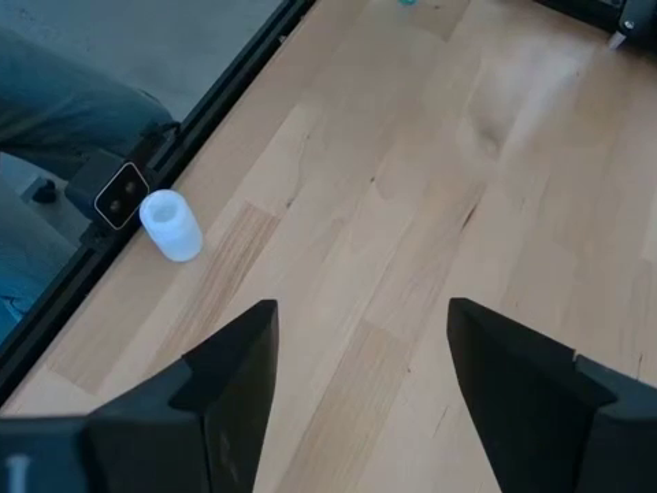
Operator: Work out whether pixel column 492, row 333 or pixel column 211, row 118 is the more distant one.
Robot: pixel column 211, row 118
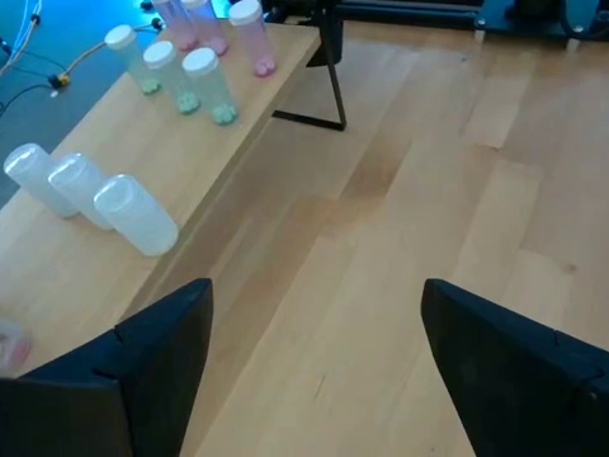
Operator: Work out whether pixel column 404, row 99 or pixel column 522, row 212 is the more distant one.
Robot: pixel column 404, row 99
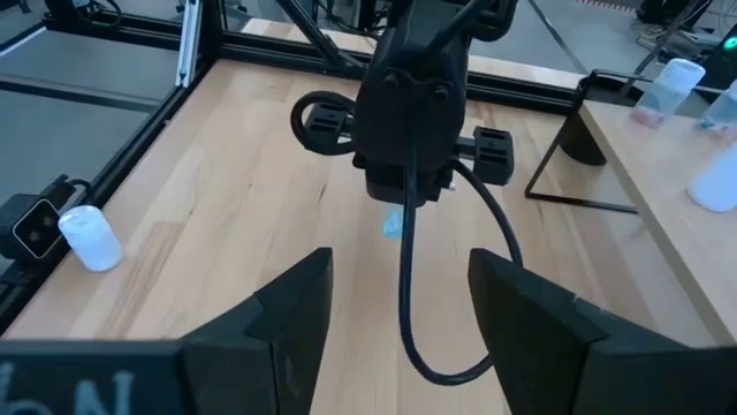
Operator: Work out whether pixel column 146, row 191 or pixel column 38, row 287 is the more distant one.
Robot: pixel column 146, row 191
